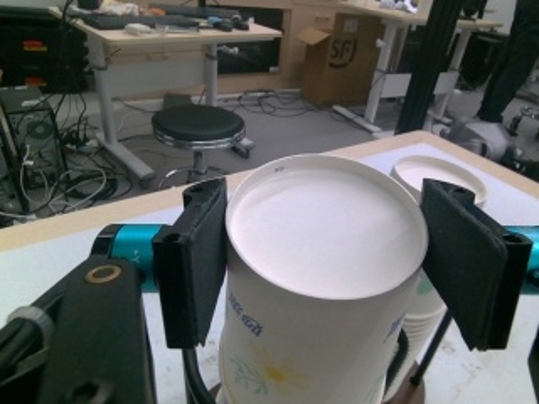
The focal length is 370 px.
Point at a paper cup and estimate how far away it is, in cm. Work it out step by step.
Pixel: (327, 231)
Edge pixels: (228, 277), (413, 286)
Size in pixels = sqrt((413 - 228)^2 + (286 - 277)^2) = 185 px
True size ≈ 4.4 cm
Depth = focal length * true size / size in pixels = 370 * 4.4 / 185 = 8.8 cm
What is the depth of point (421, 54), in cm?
145.7
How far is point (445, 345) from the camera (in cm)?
35.3
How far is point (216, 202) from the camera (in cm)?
9.0
